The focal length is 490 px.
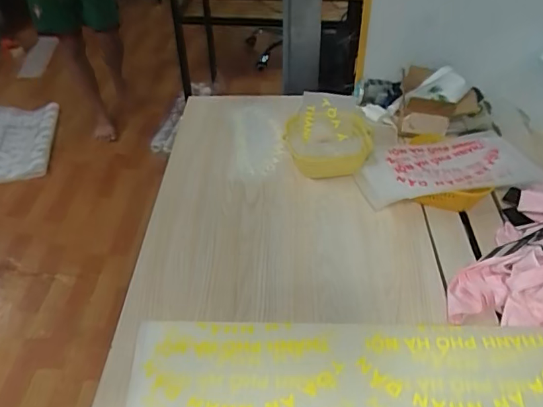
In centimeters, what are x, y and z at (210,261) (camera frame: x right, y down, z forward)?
(-10.9, 10.4, 86.9)

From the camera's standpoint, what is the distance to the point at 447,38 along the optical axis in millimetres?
1199

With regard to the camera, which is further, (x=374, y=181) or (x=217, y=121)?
(x=217, y=121)

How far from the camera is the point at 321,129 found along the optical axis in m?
1.06

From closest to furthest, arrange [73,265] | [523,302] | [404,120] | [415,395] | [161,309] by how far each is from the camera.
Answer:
[415,395]
[523,302]
[161,309]
[404,120]
[73,265]

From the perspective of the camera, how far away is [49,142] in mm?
2269

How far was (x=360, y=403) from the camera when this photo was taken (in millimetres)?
620

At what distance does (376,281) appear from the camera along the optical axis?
0.81 metres

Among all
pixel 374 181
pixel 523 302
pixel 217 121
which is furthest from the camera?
pixel 217 121

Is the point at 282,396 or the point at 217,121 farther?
the point at 217,121

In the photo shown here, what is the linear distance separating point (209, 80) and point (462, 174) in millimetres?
2089

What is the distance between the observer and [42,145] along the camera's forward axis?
229.1 centimetres

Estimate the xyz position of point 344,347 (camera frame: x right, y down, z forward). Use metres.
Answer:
(0.101, 0.197, 0.665)

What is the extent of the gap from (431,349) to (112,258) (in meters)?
1.42

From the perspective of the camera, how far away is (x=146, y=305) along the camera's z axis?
82.5 centimetres

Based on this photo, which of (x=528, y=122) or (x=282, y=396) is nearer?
(x=282, y=396)

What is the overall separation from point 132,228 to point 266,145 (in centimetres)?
86.3

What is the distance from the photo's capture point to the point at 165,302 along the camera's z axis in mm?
832

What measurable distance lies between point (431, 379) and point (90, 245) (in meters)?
1.56

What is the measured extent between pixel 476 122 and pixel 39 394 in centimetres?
141.5

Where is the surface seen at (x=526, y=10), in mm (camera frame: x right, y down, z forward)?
(597, -453, 1165)

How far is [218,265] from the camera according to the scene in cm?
86.5

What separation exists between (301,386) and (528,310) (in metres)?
0.36
